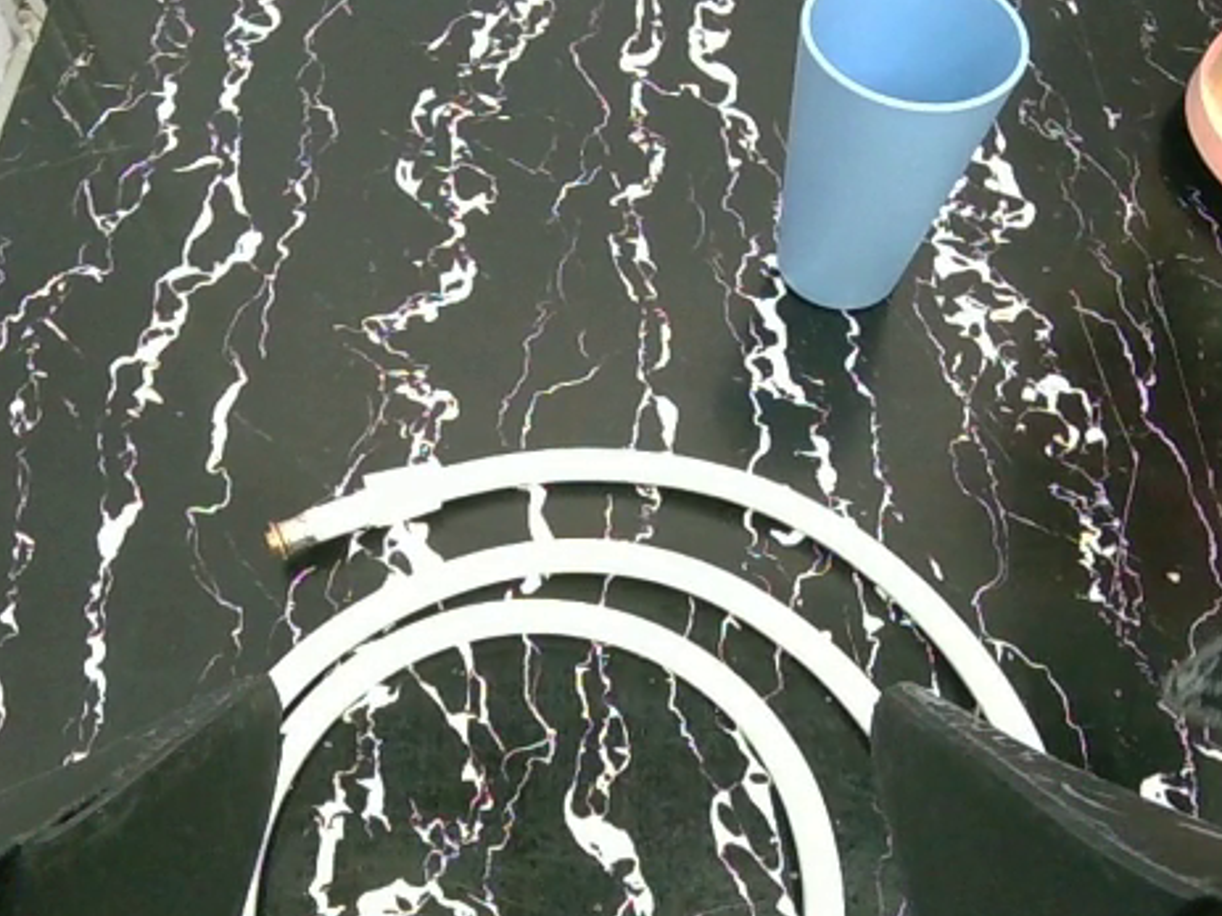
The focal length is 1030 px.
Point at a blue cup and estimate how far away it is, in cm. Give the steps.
Location: (896, 125)
Edge pixels: (791, 78), (956, 178)
Size in the image = sqrt((956 - 791)^2 + (178 - 78)^2) = 193 px
Actual size ≈ 7.7 cm
Distance = focal length * actual size / size in the image = 1030 * 7.7 / 193 = 41.1 cm
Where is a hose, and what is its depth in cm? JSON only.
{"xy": [613, 468], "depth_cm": 44.4}
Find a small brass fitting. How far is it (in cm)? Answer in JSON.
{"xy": [291, 537], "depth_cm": 41.4}
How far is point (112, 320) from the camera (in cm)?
48.0
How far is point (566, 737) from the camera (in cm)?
39.7
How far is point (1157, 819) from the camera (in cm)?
9.4
